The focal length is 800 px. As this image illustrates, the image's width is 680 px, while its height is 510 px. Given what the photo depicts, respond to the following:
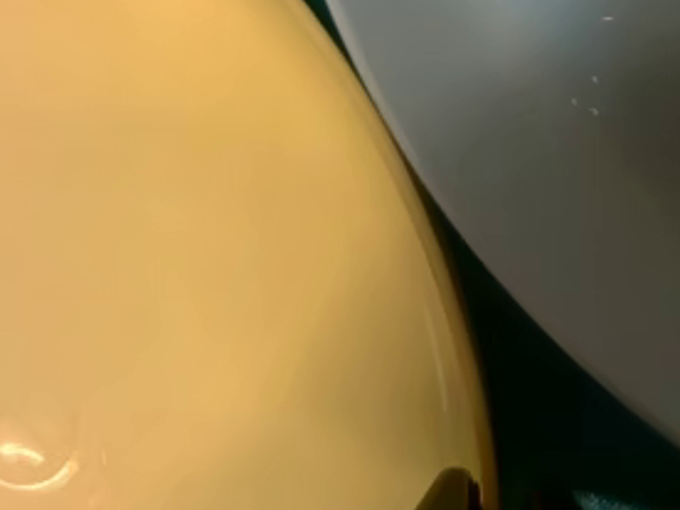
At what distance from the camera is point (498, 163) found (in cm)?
8.5

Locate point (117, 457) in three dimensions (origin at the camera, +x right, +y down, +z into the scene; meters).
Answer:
(-0.034, 0.032, 0.136)

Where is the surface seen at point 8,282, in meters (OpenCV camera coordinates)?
(-0.052, 0.004, 0.141)

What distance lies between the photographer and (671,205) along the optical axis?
84 millimetres

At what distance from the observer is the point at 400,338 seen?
4.16 inches

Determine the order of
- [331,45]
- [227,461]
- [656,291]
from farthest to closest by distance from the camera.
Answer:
1. [227,461]
2. [331,45]
3. [656,291]

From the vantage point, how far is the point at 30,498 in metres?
0.148

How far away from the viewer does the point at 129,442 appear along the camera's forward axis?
13.4 cm

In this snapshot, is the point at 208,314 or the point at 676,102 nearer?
the point at 676,102

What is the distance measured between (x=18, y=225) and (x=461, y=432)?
0.079 m

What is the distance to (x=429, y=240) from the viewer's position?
10.0 cm

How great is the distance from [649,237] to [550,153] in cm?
1.4

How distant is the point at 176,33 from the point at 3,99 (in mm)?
36

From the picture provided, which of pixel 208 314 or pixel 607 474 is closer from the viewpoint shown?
pixel 607 474

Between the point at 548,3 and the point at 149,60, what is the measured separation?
0.059 metres

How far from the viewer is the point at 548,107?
0.086 metres

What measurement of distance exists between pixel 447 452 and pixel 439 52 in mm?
51

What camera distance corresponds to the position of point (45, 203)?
13.5 cm

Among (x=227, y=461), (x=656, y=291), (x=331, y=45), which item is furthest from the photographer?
(x=227, y=461)

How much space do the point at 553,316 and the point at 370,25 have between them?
0.120 feet

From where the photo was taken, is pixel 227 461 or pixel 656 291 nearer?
pixel 656 291

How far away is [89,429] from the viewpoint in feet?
0.453

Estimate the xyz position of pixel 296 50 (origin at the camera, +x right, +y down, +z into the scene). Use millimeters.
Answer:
(-5, -27, 106)
